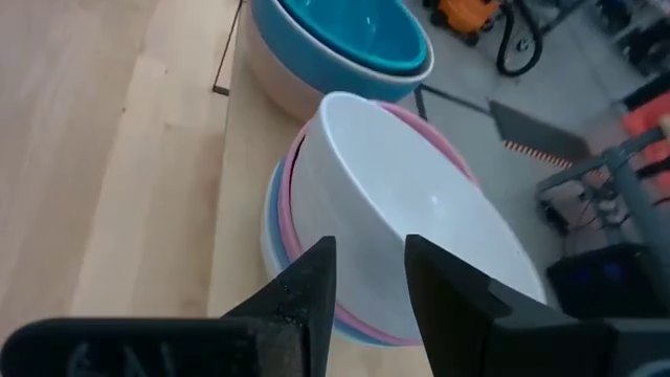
Where does the teal bowl at column 369, row 29 sit relative to the end effector, in its frame, along all three axes?
To bring the fingertips to the teal bowl at column 369, row 29, the gripper must move 2.0 cm right, 8.7 cm up and 26.2 cm forward.
